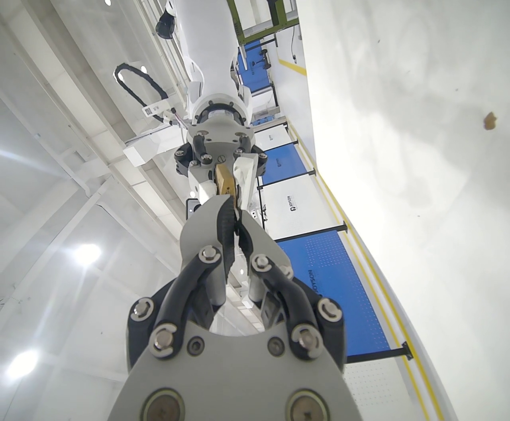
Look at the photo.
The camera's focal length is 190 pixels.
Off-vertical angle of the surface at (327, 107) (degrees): 90°
